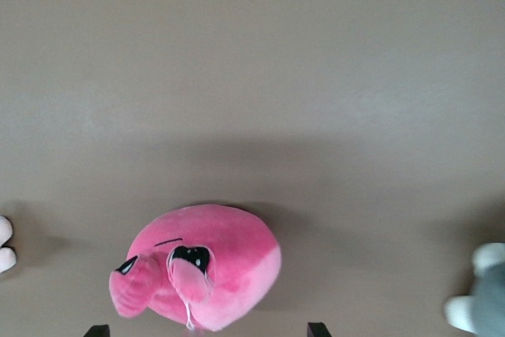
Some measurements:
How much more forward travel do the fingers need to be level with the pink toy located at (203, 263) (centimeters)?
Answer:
13.9 centimeters
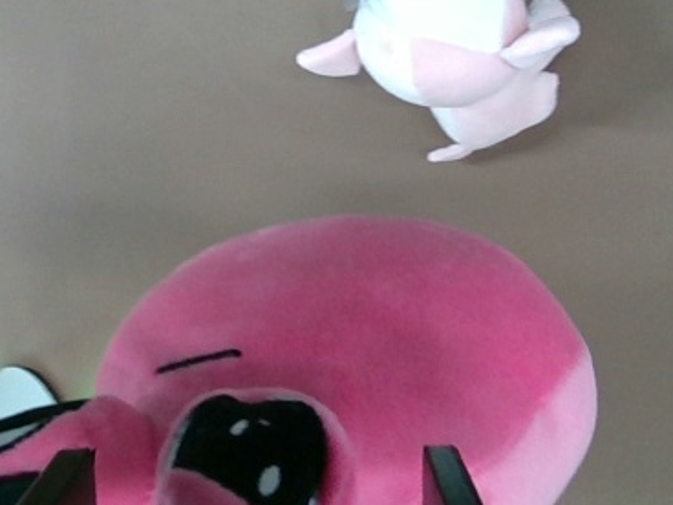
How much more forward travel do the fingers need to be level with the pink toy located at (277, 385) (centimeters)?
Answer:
3.8 centimeters
